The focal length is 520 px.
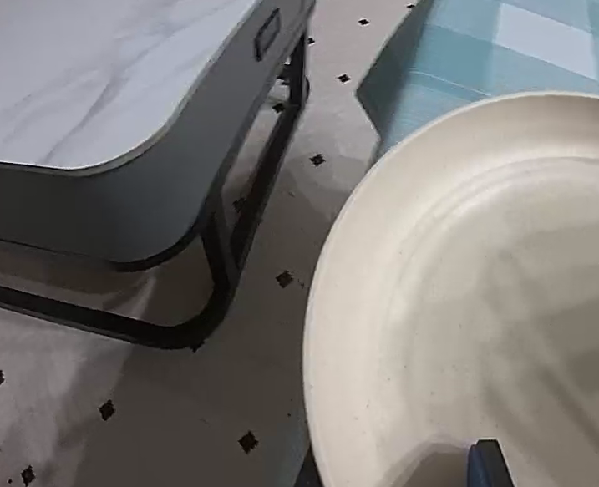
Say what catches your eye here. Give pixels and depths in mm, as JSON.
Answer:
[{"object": "large cream plate", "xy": [579, 353], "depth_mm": 132}, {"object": "marble coffee table", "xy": [78, 44], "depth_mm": 464}]

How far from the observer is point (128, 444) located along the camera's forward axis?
0.581 m

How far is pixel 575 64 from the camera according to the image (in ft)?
1.001

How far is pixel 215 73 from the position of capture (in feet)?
1.481

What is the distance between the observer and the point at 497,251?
148mm

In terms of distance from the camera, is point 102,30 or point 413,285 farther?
point 102,30

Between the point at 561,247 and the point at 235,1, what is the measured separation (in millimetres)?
457

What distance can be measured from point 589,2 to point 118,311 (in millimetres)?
663

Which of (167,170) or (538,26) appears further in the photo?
(167,170)

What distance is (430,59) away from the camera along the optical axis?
0.967ft

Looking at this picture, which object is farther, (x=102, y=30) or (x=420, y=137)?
(x=102, y=30)

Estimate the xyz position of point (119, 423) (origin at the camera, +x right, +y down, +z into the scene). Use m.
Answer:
(-0.236, 0.214, 0.596)

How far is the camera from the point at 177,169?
1.423ft

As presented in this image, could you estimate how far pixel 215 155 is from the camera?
1.701ft

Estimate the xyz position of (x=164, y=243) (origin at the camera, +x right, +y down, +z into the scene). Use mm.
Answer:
(-128, -3, 477)

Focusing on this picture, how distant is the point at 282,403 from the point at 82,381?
0.275 m

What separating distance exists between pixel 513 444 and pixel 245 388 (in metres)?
0.530

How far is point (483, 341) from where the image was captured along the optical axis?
135mm
